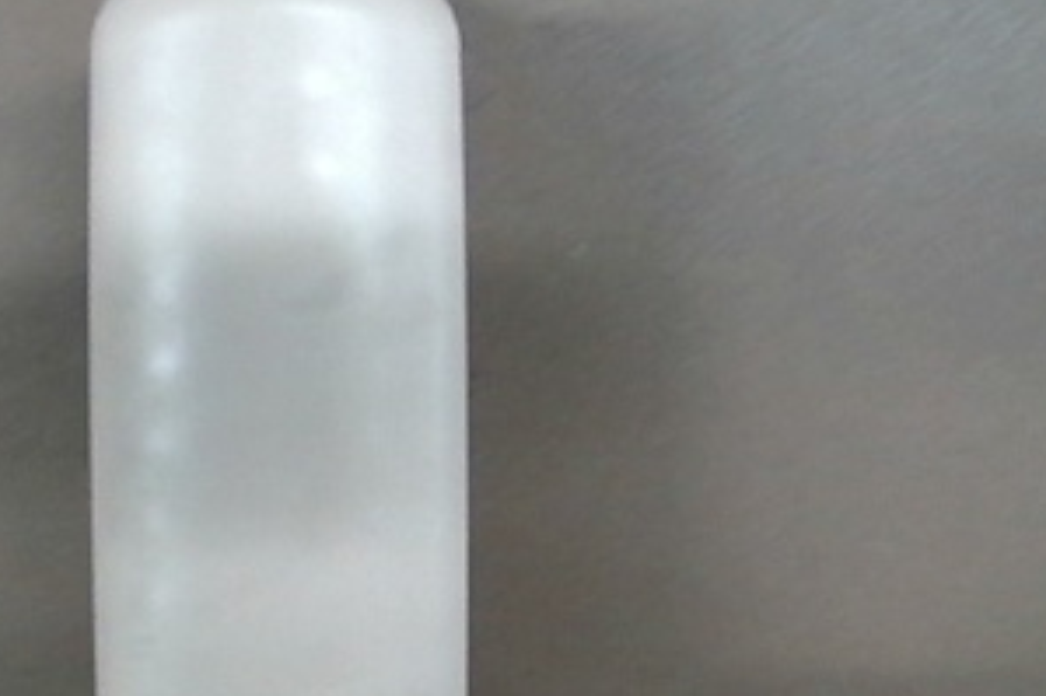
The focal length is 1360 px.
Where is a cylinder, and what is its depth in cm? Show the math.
Location: (278, 274)
Edge pixels: (96, 563), (463, 563)
Size in the image = 463 - 96 = 367 px
True size: about 3.8 cm
Depth = focal length * true size / size in the image = 1360 * 3.8 / 367 = 14.1 cm
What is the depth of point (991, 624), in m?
0.185
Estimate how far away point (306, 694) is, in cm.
13.6
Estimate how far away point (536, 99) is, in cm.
18.0
